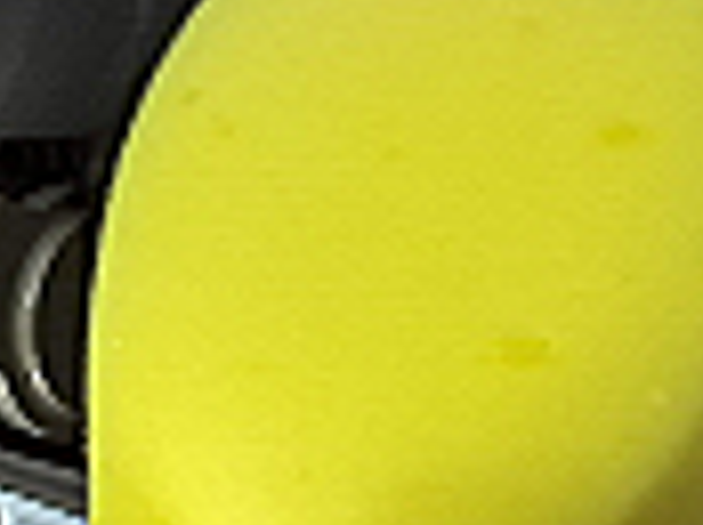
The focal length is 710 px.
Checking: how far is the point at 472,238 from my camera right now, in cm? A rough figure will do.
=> 8
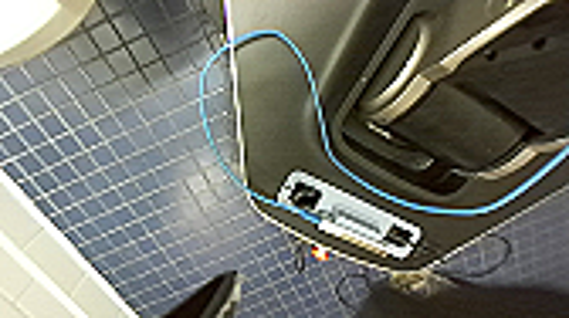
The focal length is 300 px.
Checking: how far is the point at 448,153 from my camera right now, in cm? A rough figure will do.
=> 34
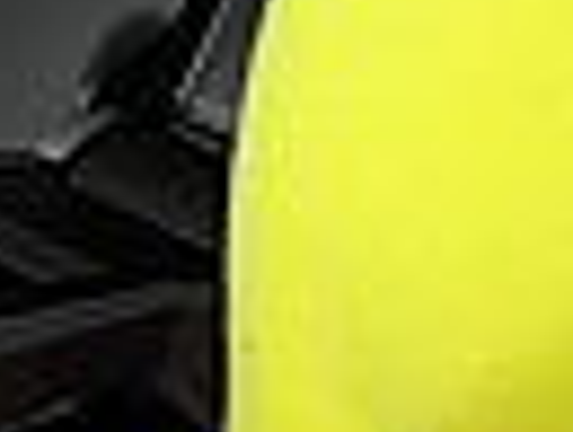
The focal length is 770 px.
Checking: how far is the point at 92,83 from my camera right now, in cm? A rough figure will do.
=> 44
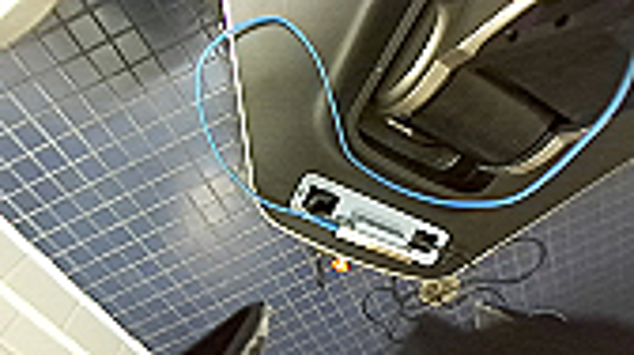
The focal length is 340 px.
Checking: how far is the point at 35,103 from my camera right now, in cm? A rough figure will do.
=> 63
